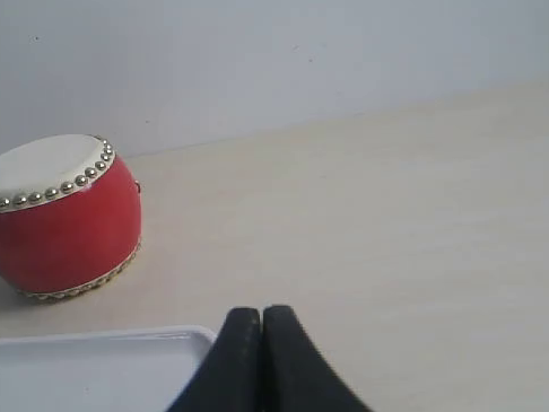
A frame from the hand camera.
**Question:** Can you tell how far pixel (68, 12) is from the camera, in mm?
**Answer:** 608 mm, roughly.

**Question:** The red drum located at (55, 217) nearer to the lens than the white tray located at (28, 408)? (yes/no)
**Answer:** no

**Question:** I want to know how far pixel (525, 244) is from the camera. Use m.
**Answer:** Looks like 0.437 m.

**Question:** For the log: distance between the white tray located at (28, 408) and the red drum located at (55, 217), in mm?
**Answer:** About 135 mm.

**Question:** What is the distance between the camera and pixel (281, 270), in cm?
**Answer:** It's roughly 44.9 cm from the lens.

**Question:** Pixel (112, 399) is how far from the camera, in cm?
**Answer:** Maybe 35.8 cm.

